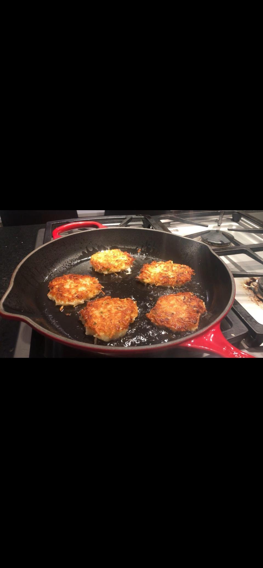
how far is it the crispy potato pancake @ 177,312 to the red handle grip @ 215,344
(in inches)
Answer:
About 4.2 inches.
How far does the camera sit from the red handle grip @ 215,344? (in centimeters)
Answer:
It's about 35.5 centimeters away.
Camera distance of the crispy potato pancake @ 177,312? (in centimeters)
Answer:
Close to 45.3 centimeters.
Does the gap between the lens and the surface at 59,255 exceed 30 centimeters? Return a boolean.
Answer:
True
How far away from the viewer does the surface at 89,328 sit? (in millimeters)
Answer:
The depth is 438 millimeters.
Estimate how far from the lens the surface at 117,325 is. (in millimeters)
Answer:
436 millimeters from the camera.
